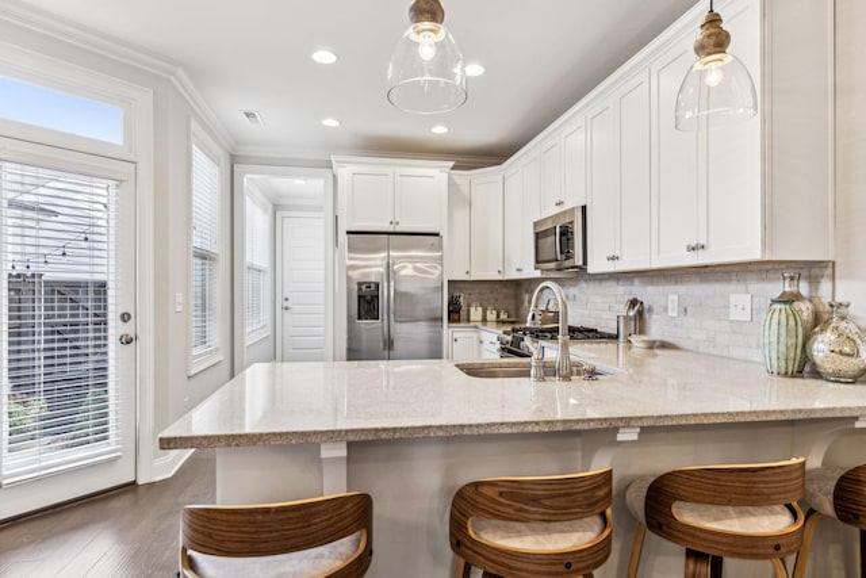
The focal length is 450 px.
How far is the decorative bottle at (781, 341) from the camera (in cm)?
167.0
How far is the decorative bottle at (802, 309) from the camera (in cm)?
171.5
